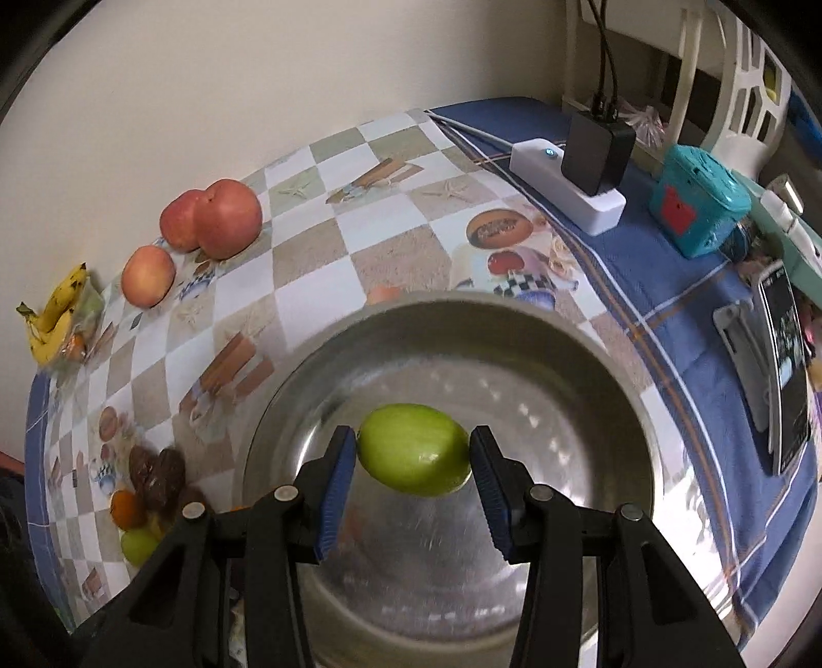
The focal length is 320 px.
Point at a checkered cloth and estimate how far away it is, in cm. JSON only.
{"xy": [343, 233], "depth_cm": 24.1}
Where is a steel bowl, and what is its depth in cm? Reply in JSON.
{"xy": [415, 585], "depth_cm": 14.2}
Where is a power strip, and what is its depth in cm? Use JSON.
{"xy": [535, 159], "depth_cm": 22.7}
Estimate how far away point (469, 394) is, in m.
0.182
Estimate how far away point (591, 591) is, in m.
0.111
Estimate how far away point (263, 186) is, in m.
0.318
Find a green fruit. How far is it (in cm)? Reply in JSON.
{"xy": [409, 446], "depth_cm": 11.2}
